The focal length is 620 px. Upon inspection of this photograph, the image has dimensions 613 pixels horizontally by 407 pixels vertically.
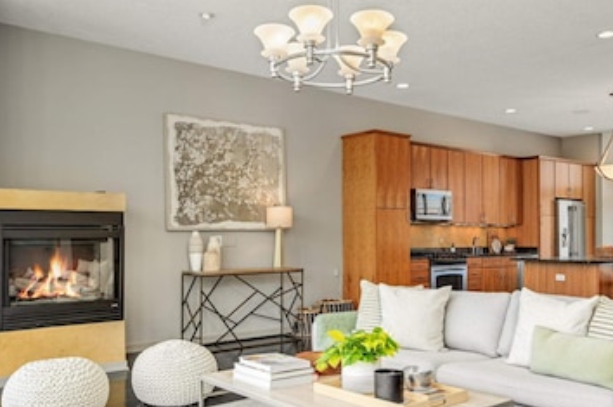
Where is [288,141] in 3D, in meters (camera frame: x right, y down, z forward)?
(-0.21, -0.74, 7.57)

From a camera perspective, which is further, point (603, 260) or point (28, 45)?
point (603, 260)

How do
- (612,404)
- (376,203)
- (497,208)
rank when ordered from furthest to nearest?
(497,208) → (376,203) → (612,404)

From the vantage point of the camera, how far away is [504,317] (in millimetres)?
3891

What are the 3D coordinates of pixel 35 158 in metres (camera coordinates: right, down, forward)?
(-2.45, -0.40, 5.75)

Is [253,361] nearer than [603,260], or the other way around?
[253,361]

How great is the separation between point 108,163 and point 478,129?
6337 mm

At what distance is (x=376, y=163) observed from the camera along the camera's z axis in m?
7.78

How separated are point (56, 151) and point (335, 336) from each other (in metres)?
4.10

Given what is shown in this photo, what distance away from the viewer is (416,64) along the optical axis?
692cm

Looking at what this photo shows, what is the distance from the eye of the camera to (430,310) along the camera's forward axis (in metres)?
4.10

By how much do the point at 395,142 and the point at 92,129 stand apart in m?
3.77

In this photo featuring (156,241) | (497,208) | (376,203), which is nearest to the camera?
(156,241)

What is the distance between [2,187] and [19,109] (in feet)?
2.36

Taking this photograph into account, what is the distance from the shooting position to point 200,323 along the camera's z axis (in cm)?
660

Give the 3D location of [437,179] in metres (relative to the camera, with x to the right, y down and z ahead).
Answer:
(1.91, -0.35, 9.01)

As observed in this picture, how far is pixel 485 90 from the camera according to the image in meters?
8.13

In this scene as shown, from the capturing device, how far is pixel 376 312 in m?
4.35

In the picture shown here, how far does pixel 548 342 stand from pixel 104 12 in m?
4.38

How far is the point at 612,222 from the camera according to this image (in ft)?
36.4

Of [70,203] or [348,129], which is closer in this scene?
[70,203]

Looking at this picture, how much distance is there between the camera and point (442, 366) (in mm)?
3535

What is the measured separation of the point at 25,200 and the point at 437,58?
14.0 ft
